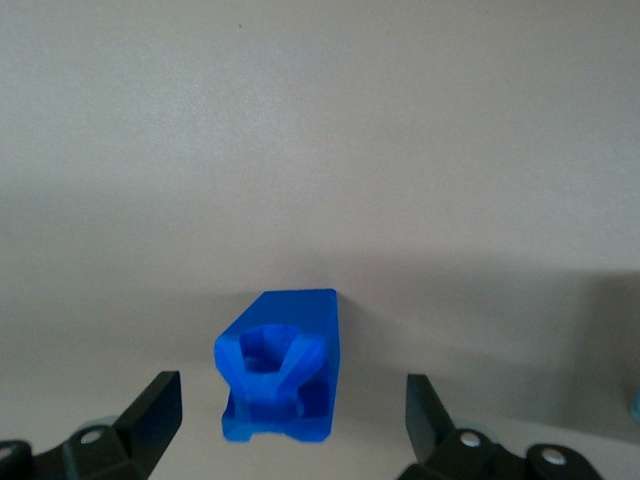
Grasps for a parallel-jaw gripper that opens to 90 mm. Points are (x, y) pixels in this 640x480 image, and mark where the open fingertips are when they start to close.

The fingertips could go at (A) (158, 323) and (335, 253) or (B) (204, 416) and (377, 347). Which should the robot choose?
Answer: B

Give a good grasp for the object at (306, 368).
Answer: [[212, 360], [357, 359]]

